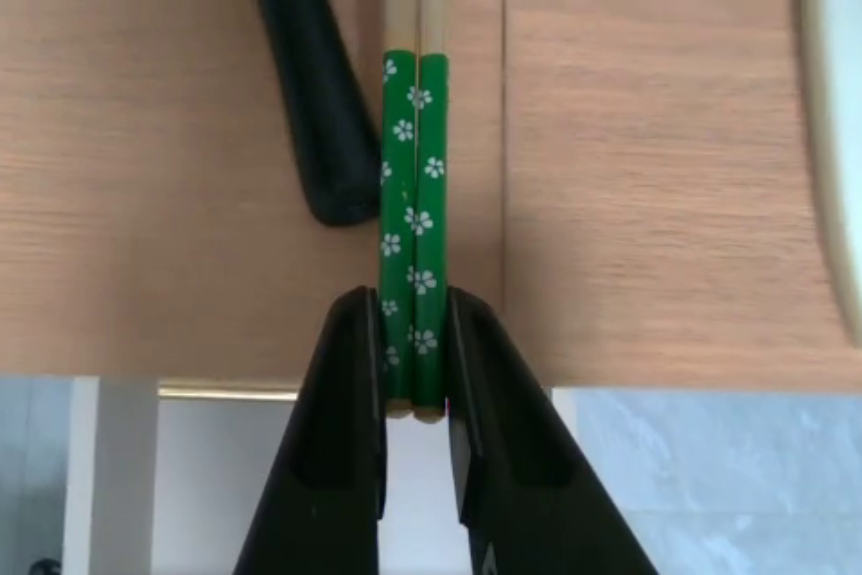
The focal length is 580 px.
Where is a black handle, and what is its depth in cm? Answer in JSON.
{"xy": [329, 123], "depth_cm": 13.7}
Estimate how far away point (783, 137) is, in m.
0.145
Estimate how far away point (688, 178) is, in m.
0.144
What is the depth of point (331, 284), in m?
0.142
